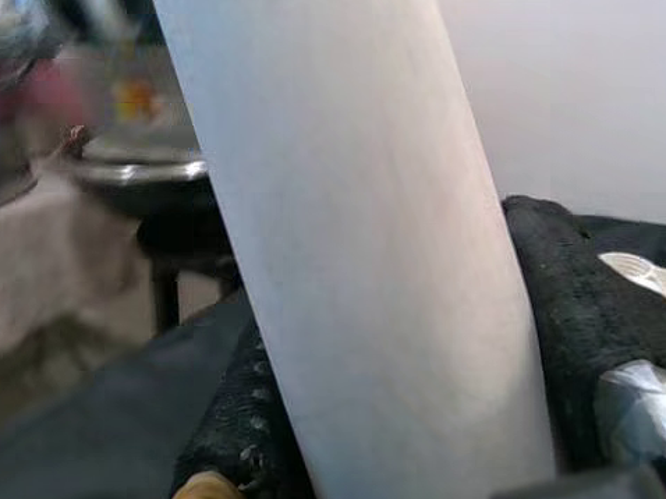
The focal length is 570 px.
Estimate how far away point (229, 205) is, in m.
0.062
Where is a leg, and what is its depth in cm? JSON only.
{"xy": [343, 204], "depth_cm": 5.7}
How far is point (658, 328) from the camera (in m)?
0.062
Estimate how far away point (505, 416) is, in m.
0.062
